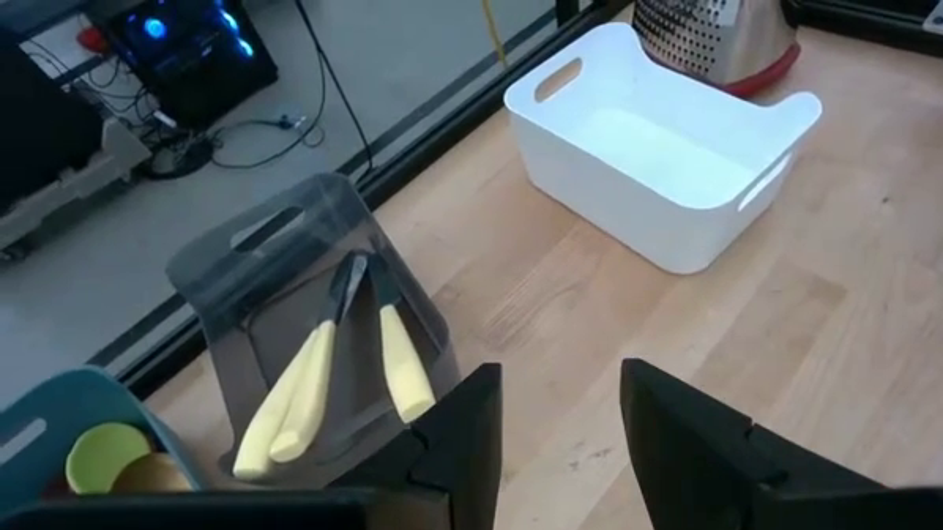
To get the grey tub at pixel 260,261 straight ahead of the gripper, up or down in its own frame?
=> down
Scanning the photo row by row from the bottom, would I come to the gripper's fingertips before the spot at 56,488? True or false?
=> false
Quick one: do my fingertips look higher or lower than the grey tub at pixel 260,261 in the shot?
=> lower
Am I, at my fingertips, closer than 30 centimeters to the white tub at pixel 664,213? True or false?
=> true
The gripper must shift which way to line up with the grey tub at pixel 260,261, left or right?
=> left
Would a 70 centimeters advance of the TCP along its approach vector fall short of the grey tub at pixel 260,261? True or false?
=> false
